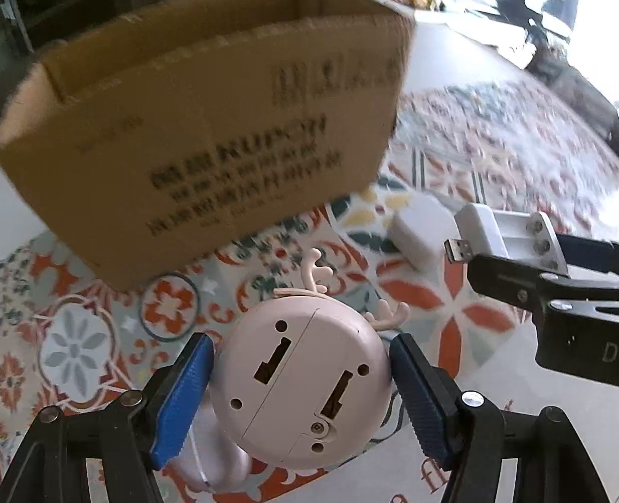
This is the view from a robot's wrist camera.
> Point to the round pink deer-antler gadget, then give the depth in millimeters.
305,380, 98 millimeters
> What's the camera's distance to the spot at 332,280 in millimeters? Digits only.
219
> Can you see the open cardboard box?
yes
